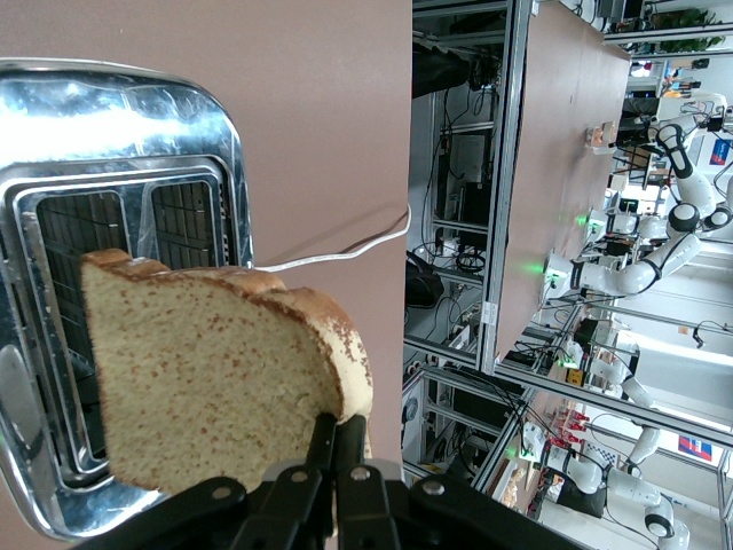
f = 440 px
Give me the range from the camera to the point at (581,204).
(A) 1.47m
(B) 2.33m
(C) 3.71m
(B) 2.33m
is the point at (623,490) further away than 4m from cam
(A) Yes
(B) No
(B) No
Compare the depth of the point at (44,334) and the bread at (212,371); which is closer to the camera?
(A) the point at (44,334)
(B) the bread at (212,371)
(B) the bread at (212,371)
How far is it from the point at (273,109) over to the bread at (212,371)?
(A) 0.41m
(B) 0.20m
(A) 0.41m
